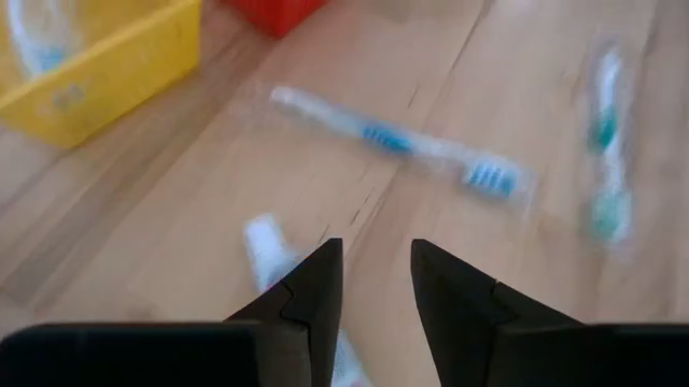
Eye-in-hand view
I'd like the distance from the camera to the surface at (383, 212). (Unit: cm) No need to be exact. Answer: Approximately 20cm
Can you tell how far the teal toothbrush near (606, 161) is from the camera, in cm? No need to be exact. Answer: Approximately 24cm
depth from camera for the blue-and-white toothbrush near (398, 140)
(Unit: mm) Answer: Approximately 208mm
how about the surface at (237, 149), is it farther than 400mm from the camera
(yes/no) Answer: No
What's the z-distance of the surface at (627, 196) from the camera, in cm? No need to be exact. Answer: Approximately 23cm
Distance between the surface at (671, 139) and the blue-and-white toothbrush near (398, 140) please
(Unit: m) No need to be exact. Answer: Approximately 0.22m
